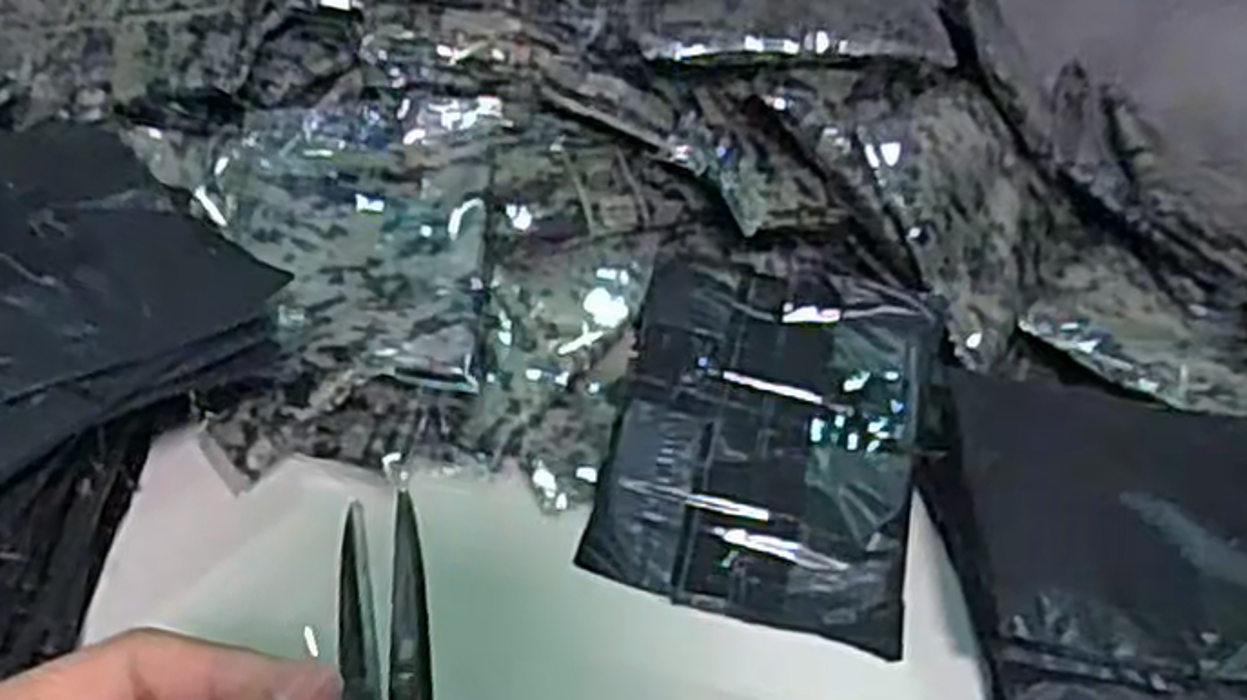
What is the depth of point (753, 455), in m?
0.546
